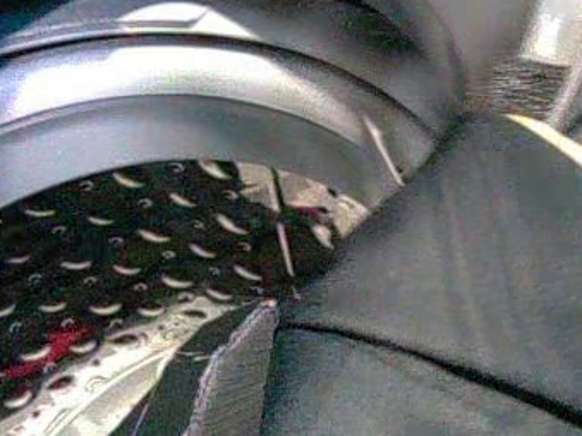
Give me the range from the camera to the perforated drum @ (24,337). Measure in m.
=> roughly 0.558 m
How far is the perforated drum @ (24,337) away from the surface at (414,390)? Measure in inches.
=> roughly 19.9 in
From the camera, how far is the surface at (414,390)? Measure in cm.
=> roughly 10.6 cm
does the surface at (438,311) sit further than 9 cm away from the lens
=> yes
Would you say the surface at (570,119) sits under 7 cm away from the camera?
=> no
